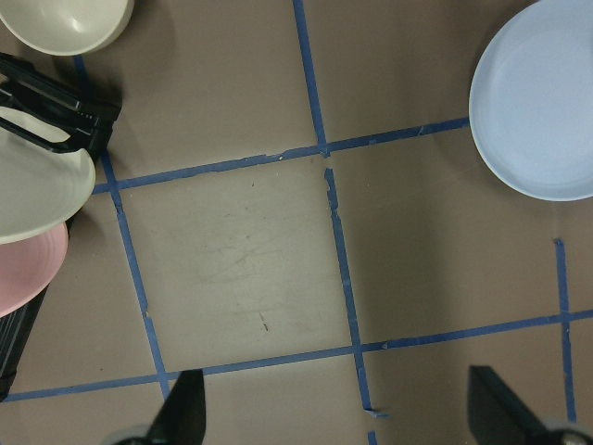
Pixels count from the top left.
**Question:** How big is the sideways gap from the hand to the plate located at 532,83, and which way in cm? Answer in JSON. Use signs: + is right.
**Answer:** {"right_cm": 22.6}

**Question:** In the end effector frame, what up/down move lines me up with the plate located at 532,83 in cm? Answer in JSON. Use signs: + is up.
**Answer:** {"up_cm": 16.9}

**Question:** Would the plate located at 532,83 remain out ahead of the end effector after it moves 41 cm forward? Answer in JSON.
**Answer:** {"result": false}

